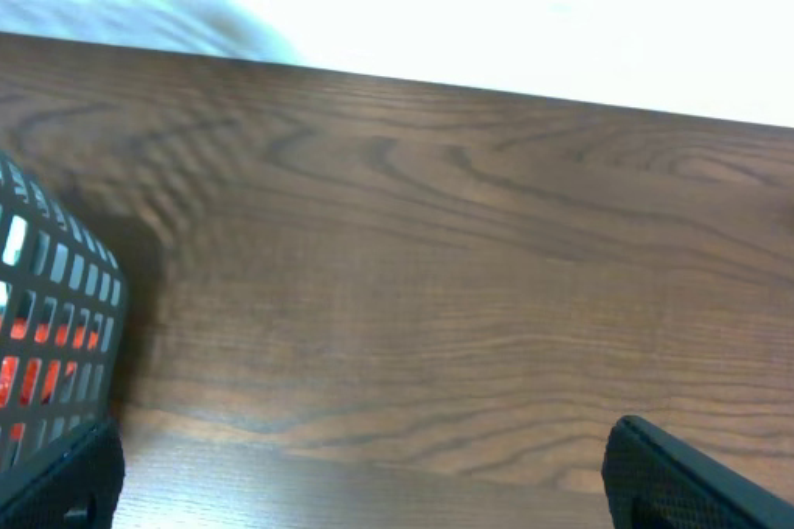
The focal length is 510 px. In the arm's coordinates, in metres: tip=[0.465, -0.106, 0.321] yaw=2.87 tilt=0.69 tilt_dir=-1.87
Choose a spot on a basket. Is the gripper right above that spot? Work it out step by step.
Basket: pixel (0, 287)
Going straight down, the gripper lands at: (360, 423)
Offset right in the picture: about -0.179 m
Offset up in the picture: about 0.066 m
Picture right, in the arm's axes = (cos(yaw), sin(yaw)) = (cos(2.87), sin(2.87)) = (-0.963, 0.268)
Picture up, in the arm's axes = (-sin(yaw), cos(yaw)) = (-0.268, -0.963)
Move = offset right * picture right + offset up * picture up = -0.179 * (-0.963, 0.268) + 0.066 * (-0.268, -0.963) = (0.155, -0.112) m
Goal = tip + move = (0.465, -0.106) + (0.155, -0.112) = (0.620, -0.218) m
Distance to move = sqrt(0.155^2 + (-0.112)^2) = 0.191 m
Lined up (within 0.02 m)? 0.191 >= 0.02, so no
